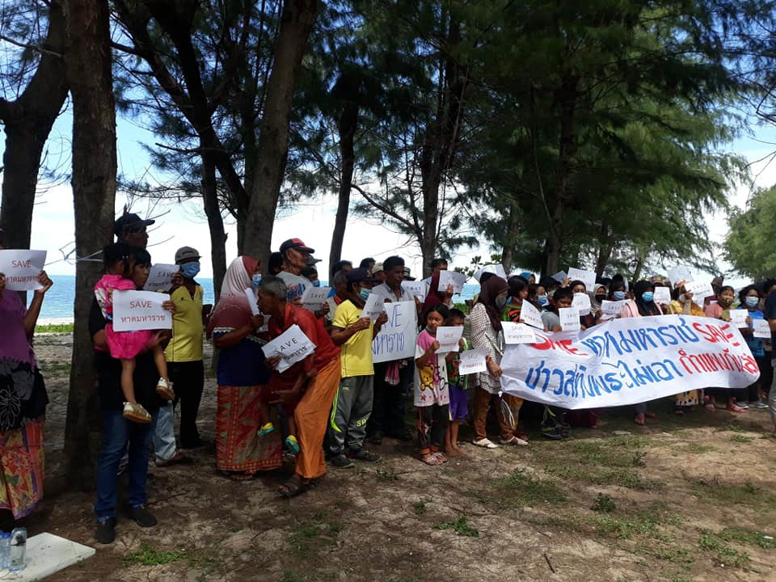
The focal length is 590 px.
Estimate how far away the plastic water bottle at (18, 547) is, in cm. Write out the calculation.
Edge pixels: (18, 527), (18, 571)
Real size ≈ 23.6 cm
Apparent size = 571 - 527 = 44 px
Distance = focal length × real size / apparent size = 590 × 23.6 / 44 = 316.5 cm
